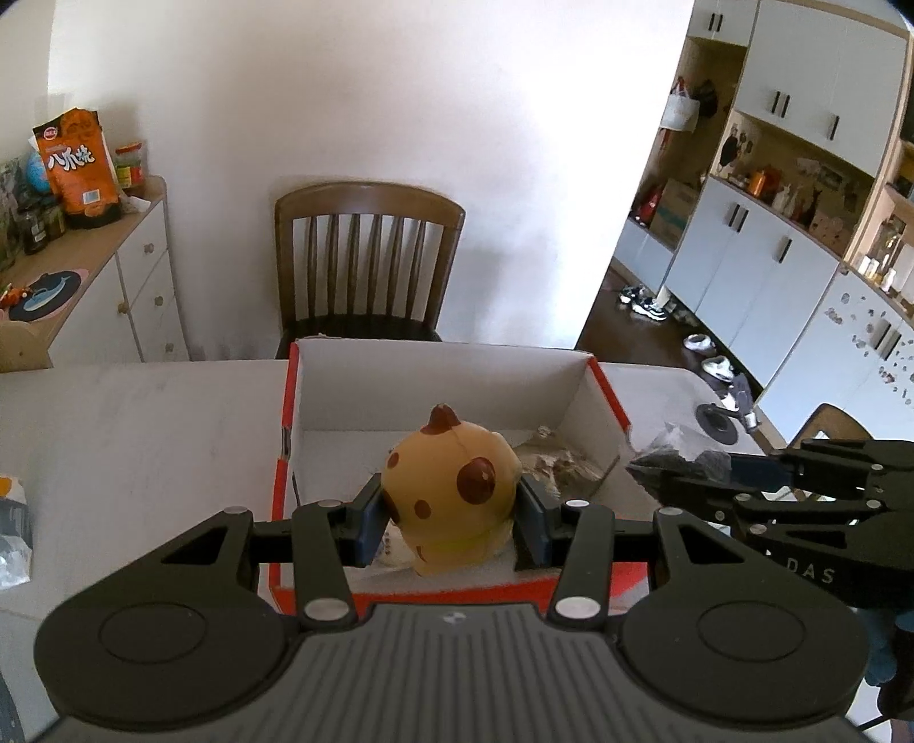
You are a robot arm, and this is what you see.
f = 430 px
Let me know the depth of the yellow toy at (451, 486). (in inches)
4.5

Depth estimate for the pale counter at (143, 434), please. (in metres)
0.345

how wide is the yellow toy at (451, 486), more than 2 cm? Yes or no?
Yes.

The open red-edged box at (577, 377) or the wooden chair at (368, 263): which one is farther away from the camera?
wooden chair

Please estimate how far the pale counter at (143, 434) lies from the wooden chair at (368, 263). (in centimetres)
80.2

